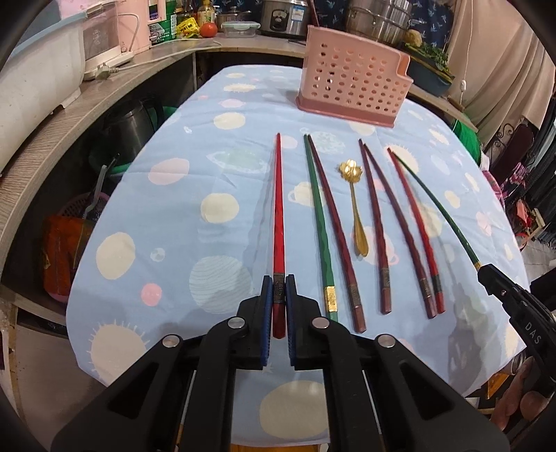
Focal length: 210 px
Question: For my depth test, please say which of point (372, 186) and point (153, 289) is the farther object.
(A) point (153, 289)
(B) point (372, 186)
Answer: B

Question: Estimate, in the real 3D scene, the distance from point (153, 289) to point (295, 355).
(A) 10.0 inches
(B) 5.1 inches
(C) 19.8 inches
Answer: B

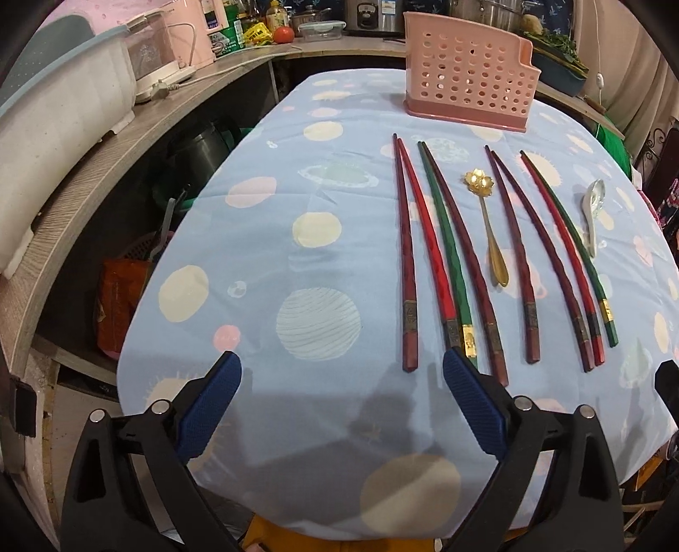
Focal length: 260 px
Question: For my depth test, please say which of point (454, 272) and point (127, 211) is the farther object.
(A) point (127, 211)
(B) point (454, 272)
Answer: A

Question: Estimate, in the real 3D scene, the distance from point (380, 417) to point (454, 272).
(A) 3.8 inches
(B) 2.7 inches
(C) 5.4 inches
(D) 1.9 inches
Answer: A

